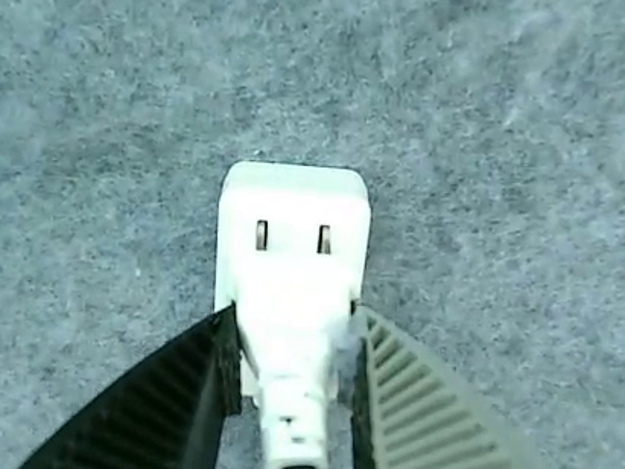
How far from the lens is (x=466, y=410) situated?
3.91 inches

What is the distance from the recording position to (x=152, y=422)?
98 mm

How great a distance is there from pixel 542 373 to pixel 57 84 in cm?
9.7

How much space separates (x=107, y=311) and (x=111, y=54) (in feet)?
0.15

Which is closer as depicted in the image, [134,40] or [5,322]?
[134,40]

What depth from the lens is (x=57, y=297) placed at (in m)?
0.12

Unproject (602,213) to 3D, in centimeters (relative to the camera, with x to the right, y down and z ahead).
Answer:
(4.5, -0.3, 10.9)

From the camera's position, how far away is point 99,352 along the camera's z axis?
123 millimetres

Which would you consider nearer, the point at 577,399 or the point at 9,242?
the point at 9,242

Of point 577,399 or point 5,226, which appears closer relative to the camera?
point 5,226

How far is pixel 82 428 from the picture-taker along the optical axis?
0.309ft

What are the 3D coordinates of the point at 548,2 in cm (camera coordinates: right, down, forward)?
(3.0, -3.0, 9.0)

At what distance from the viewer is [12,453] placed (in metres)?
0.14

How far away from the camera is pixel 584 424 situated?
5.38 inches

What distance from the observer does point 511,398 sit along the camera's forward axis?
0.13 metres

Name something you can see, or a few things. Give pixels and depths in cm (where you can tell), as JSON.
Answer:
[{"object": "carpet", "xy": [596, 67], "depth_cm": 9.5}, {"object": "white socket", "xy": [292, 235]}]

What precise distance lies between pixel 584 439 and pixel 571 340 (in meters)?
0.03

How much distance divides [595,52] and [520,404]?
0.07m
